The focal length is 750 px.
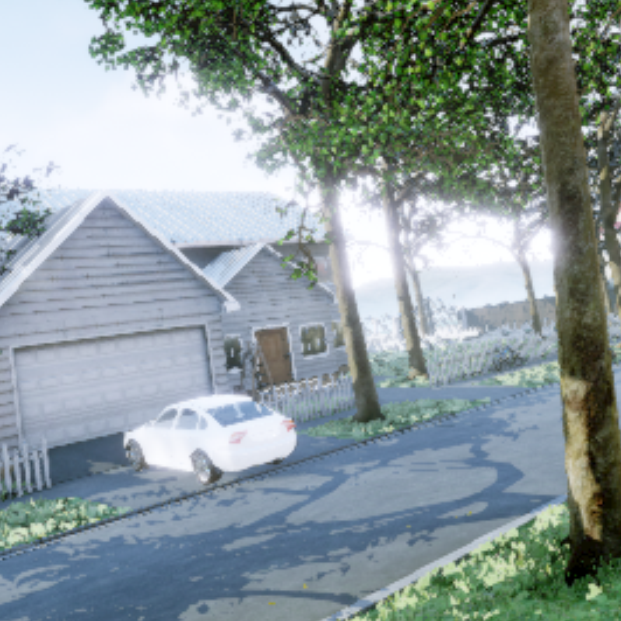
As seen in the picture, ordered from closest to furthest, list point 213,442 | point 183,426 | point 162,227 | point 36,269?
point 213,442
point 183,426
point 36,269
point 162,227

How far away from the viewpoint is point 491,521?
916 cm

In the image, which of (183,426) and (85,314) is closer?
(183,426)

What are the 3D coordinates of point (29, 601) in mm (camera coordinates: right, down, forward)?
(-3158, 3321, 9472)

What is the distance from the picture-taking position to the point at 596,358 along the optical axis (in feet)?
22.6

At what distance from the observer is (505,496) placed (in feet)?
33.3

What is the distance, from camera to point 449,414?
1850cm

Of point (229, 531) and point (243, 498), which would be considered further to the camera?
point (243, 498)

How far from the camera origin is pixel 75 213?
1976 cm

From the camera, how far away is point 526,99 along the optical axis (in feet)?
75.8

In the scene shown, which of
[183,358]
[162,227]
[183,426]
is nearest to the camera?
[183,426]

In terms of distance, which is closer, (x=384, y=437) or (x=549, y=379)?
(x=384, y=437)

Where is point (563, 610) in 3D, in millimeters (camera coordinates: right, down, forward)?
(2017, 2354, 5829)

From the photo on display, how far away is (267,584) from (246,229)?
82.8 ft

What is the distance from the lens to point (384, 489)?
1182cm

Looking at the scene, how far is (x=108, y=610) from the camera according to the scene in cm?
858

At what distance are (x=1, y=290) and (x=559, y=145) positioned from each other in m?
15.0

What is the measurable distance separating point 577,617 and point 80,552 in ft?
25.3

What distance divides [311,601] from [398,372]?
22.9 m

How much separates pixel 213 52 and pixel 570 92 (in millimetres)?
13149

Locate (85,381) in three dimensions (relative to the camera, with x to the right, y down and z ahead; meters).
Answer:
(-5.37, 1.68, 19.53)

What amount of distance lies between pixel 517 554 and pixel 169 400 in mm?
14505

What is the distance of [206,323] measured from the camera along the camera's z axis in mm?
21558
